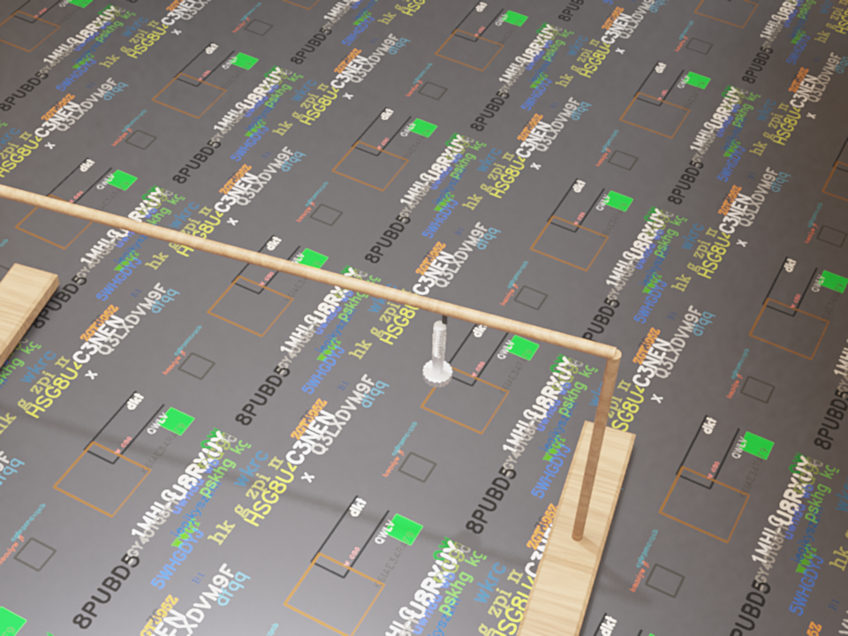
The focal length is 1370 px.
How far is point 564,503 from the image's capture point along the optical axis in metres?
0.756

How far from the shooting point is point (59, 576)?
0.730m

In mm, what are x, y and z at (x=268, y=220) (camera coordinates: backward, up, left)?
(-915, 65, 103)

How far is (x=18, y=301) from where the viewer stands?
844 millimetres

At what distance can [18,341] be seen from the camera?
32.86 inches

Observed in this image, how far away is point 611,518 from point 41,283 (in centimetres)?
37.9

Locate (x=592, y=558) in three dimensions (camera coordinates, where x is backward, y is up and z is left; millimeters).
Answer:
(-733, -129, -90)

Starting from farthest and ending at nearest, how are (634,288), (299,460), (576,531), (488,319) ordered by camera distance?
1. (634,288)
2. (299,460)
3. (576,531)
4. (488,319)

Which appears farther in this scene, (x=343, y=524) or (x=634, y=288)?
(x=634, y=288)

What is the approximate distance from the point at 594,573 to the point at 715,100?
43.0 centimetres

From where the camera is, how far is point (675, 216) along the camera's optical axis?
92.9 centimetres

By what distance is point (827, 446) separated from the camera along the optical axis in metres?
0.803

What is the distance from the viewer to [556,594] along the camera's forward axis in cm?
71.8

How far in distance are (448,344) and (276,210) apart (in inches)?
6.39

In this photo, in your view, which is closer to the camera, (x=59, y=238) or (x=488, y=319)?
(x=488, y=319)

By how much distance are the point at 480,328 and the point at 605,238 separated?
11.8 centimetres

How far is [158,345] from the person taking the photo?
83.9 cm
